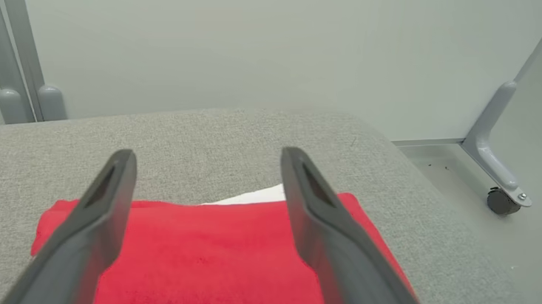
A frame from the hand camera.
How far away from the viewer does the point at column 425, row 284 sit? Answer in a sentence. The z-distance from the camera to the point at column 425, row 284 is 11.6 in.
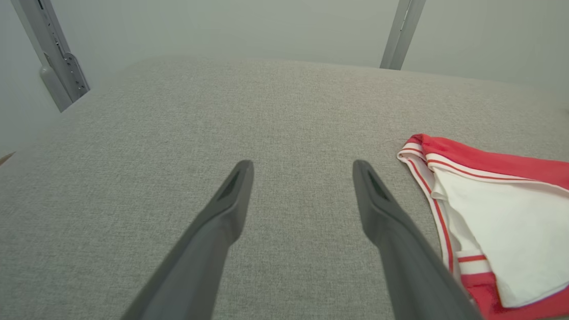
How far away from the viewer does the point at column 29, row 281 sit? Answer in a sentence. The z-distance from the camera to the point at column 29, row 281 is 6.6 in.
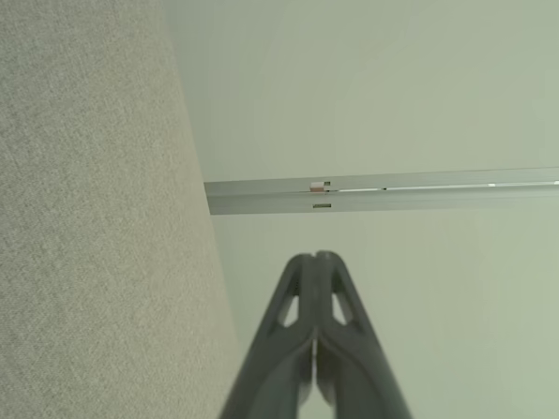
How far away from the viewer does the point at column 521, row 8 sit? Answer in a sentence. The z-distance from the camera to the point at column 521, row 8 is 26.0 in.
